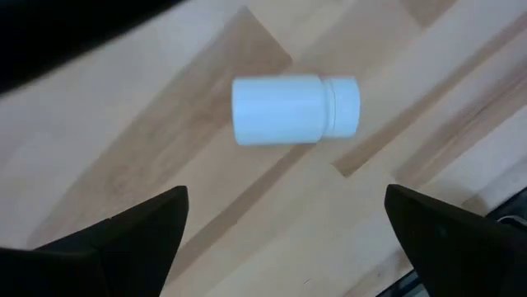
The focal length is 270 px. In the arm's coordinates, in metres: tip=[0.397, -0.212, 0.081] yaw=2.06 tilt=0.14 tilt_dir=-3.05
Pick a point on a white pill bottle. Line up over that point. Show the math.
White pill bottle: at (293, 110)
Where the gripper would land: (273, 152)
Error right in the picture ≈ 0.008 m
Error up in the picture ≈ 0.032 m
Picture right, in the arm's axes = (cos(yaw), sin(yaw)) = (cos(2.06), sin(2.06)) = (-0.470, 0.883)
Picture up, in the arm's axes = (-sin(yaw), cos(yaw)) = (-0.883, -0.470)
Move = error right × picture right + error up × picture up = 0.008 × (-0.470, 0.883) + 0.032 × (-0.883, -0.470) = (-0.032, -0.008) m
New position = tip + move = (0.397, -0.212) + (-0.032, -0.008) = (0.365, -0.220) m
Length of the move = √((-0.032)² + (-0.008)²) = 0.033 m
Already lined up (within 0.02 m)? 0.033 ≥ 0.02, so no
